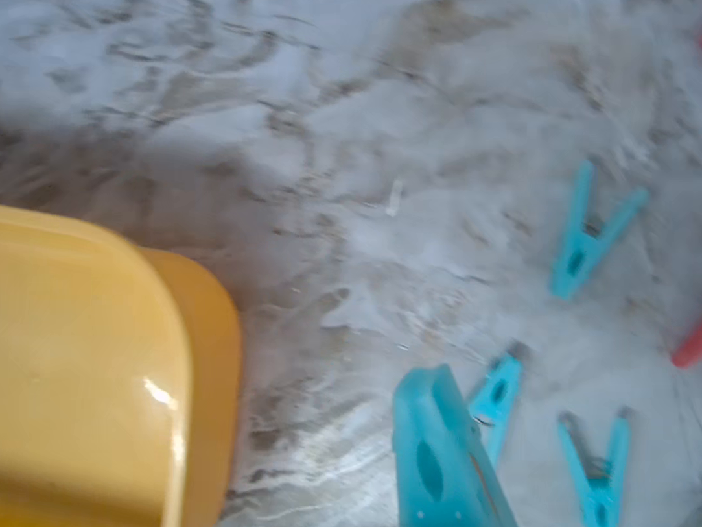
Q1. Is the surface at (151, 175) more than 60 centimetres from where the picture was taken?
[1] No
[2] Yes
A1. [1]

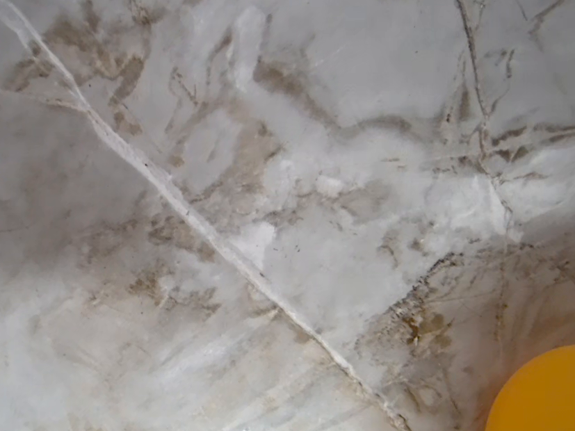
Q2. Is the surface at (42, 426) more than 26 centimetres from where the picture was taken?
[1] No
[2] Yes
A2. [1]

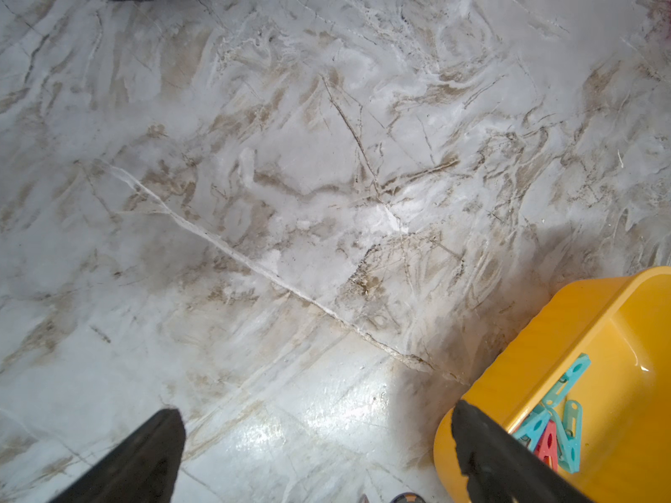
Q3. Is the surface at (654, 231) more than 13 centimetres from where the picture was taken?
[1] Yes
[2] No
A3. [1]

